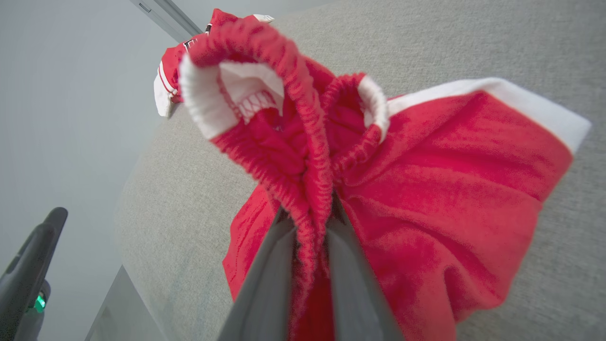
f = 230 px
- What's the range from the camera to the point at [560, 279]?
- 10.1 cm
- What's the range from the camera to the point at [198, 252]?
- 25.0 cm
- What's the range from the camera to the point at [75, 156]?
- 72.6 cm
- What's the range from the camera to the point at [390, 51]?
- 21.1 cm
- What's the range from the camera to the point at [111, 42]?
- 72.2 cm
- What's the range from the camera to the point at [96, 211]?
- 81.1 cm
